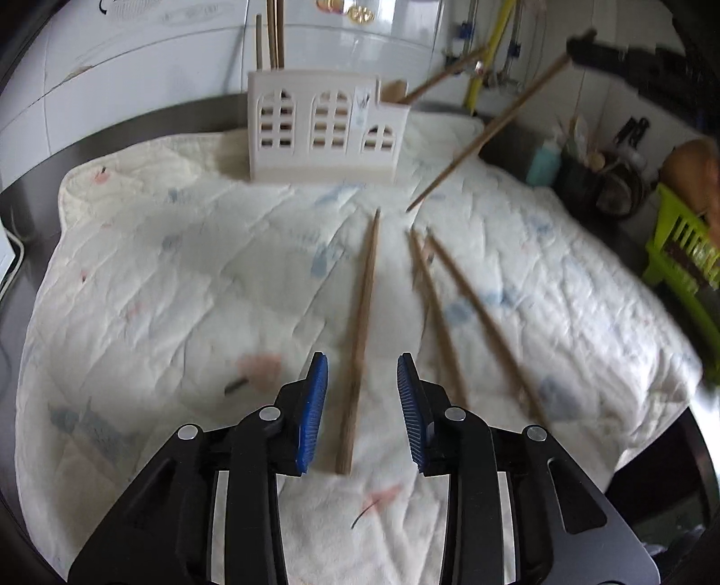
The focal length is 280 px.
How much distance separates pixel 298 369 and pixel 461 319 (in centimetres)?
11.3

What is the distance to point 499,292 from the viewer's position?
0.213 m

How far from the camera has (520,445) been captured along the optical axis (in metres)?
0.059

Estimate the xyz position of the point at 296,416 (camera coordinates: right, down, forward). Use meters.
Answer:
(-0.019, 0.036, 0.073)

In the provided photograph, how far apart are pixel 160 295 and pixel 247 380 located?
0.101 metres

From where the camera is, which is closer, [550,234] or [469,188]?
[550,234]

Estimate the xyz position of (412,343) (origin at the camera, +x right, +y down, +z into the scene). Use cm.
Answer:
(3.1, 3.2, 16.6)

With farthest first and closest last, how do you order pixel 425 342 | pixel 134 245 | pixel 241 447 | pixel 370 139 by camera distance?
1. pixel 370 139
2. pixel 134 245
3. pixel 425 342
4. pixel 241 447

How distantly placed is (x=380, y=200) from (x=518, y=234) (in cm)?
17.3

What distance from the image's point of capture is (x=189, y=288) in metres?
0.173

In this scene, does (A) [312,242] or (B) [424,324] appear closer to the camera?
(B) [424,324]

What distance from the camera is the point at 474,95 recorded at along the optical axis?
445mm

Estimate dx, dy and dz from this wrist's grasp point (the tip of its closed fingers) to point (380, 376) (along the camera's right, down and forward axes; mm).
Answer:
(10, 12, 17)

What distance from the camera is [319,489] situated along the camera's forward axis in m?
0.100

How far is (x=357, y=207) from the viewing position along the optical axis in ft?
0.927

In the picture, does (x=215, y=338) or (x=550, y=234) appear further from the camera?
(x=550, y=234)

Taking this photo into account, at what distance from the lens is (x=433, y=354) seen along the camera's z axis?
162 millimetres

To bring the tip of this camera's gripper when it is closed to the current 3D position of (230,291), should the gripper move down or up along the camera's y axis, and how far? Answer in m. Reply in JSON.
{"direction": "up", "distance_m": 0.034}

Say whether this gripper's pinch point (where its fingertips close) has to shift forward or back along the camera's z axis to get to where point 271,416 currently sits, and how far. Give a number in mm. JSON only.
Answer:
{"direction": "back", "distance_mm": 60}

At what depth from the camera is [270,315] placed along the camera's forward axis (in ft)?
0.548

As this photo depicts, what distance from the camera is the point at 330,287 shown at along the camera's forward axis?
19.2cm

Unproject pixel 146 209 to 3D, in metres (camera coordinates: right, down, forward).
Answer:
(-0.257, -0.097, 0.245)

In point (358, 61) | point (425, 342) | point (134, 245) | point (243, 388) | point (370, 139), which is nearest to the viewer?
point (243, 388)

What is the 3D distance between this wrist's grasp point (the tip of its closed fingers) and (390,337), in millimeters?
42

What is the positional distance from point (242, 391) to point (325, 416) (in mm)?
45

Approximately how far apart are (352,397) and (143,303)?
16.2cm

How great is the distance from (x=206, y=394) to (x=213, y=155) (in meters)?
0.319
